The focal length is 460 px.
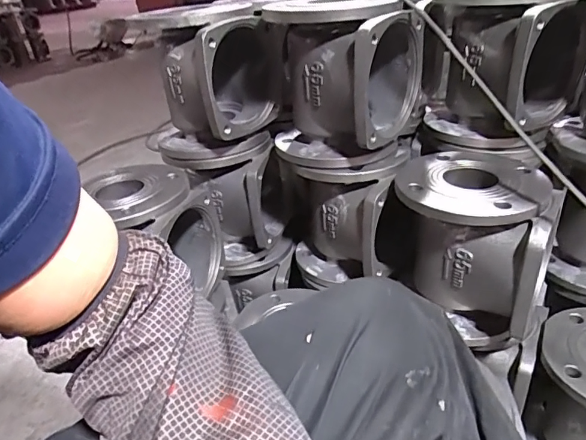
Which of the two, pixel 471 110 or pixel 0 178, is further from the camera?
pixel 471 110

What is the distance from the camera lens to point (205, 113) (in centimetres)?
64.9

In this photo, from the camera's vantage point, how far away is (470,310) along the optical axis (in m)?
0.60

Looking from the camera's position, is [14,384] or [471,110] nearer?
[471,110]

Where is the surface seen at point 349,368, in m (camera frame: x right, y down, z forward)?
(0.035, 0.093, 0.286)

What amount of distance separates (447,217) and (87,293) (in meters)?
0.39

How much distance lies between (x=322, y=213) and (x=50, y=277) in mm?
495

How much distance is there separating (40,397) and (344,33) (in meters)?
0.82

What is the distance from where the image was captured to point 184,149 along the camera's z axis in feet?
2.27

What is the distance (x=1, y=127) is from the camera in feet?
0.65

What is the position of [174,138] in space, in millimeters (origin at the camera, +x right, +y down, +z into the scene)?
(-183, -127, 722)

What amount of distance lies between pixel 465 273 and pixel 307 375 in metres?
0.33

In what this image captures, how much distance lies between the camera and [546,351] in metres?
0.57

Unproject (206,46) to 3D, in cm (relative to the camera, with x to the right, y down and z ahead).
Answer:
(-11.0, -22.0, 59.0)

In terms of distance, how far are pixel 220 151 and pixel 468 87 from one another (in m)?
0.36

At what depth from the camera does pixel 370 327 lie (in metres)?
0.29

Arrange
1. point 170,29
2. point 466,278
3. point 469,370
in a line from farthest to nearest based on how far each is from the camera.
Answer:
1. point 170,29
2. point 466,278
3. point 469,370

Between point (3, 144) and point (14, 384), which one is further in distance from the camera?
point (14, 384)

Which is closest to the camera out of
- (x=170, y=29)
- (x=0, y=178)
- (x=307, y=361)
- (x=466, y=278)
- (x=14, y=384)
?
(x=0, y=178)

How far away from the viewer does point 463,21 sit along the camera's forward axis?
0.62m

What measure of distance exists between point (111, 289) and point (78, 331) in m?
0.03

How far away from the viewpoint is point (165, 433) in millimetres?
223

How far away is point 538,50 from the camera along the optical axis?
0.56m
